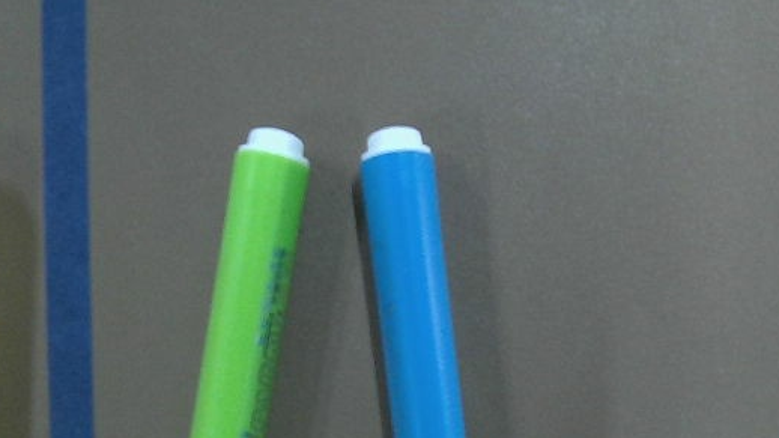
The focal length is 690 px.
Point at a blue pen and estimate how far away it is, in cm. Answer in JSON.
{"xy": [402, 205], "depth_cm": 14.2}
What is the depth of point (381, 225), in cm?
14.4
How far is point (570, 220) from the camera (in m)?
0.158
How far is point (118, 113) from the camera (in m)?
0.156
